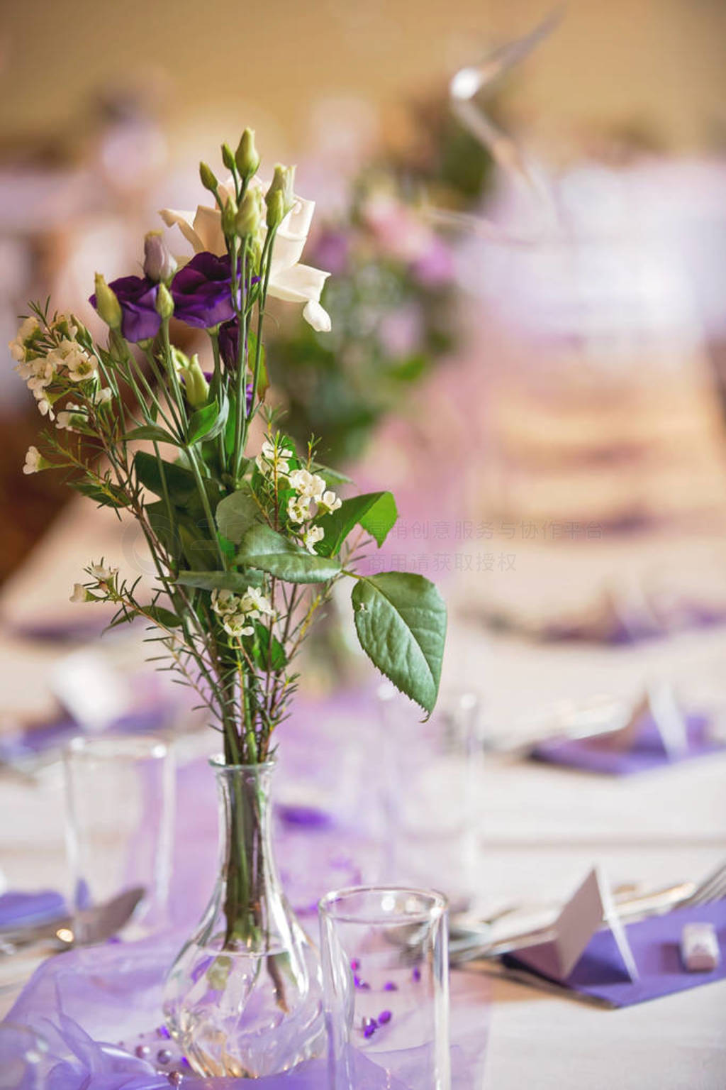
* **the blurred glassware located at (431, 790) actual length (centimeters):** 11.2
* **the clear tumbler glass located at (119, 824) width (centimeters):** 6.0
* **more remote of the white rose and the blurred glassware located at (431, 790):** blurred glassware
